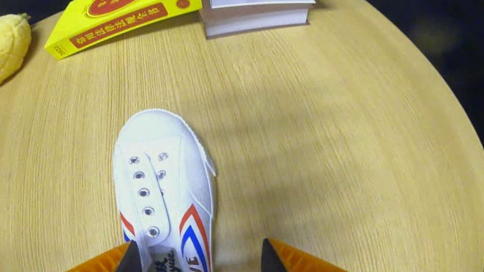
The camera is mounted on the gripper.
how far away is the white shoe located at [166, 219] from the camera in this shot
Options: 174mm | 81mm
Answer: 174mm
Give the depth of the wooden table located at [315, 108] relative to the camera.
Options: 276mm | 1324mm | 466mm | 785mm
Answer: 276mm
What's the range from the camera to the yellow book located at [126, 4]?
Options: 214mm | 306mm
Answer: 306mm
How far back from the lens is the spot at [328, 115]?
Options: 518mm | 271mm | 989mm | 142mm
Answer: 271mm
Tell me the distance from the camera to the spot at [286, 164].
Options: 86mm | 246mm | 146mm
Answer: 246mm
